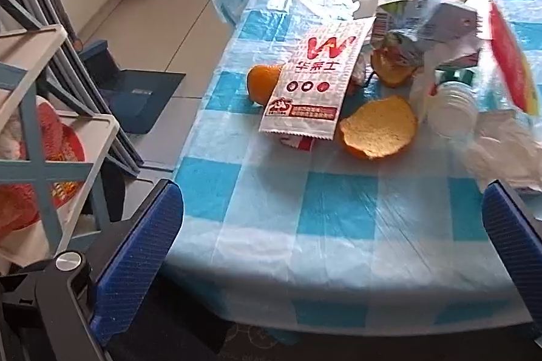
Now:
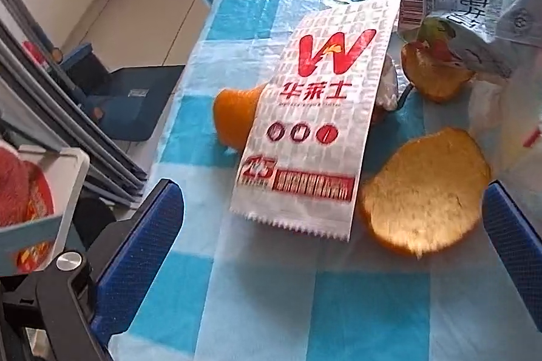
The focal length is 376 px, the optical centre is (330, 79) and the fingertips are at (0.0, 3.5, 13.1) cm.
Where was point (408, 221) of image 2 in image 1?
[366, 141]
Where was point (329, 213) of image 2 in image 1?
[321, 126]
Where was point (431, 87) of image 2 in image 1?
[387, 77]
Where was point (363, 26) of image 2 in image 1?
[348, 34]
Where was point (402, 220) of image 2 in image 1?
[362, 140]
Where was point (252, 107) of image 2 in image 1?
[277, 74]
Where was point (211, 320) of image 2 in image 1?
[238, 200]
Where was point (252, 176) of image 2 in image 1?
[275, 109]
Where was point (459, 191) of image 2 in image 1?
[398, 131]
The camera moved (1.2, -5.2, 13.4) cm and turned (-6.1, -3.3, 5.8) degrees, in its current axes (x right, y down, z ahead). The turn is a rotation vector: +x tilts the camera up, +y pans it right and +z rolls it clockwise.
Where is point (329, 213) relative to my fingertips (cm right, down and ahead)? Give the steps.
Same point in image 1: (321, 126)
Lens distortion: small
Corrected for the turn = (321, 126) rotated by (6.1, 3.3, -5.8) degrees = (345, 85)
Parallax in y = 85 − 213 = -128 px
Pixels from centre = 85 − 79 = 6 px
Depth = (focal length × move down − pixels from centre × move ahead) ÷ parallax = (376 × (-5.2) − 6 × 13.4) ÷ (-128) = (-1955.2 − 80.4) ÷ (-128) = -2035.6 ÷ (-128) = 15.9 cm
Right of the camera ≈ -0.1 cm
Down from the camera ≈ 5.9 cm
Offset = (right, down, depth) − fingertips = (-0.1, 5.9, 15.9) − (0.0, 3.5, 13.1) = (-0.1, 2.4, 2.8) cm
Between the fingers? no
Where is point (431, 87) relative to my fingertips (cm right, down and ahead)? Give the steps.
Same point in image 1: (387, 77)
Lens distortion: small
Corrected for the turn = (387, 77) rotated by (6.1, 3.3, -5.8) degrees = (407, 30)
Parallax in y = 30 − 87 = -57 px
Pixels from centre = 30 − 79 = -49 px
Depth = (focal length × move down − pixels from centre × move ahead) ÷ parallax = (376 × (-5.2) − (-49) × 13.4) ÷ (-57) = (-1955.2 − (-656.6)) ÷ (-57) = -1298.6 ÷ (-57) = 22.8 cm
Right of the camera ≈ 6.3 cm
Down from the camera ≈ 0.5 cm
Offset = (right, down, depth) − fingertips = (6.3, 0.5, 22.8) − (0.0, 3.5, 13.1) = (6.3, -3.0, 9.7) cm
Between the fingers? no
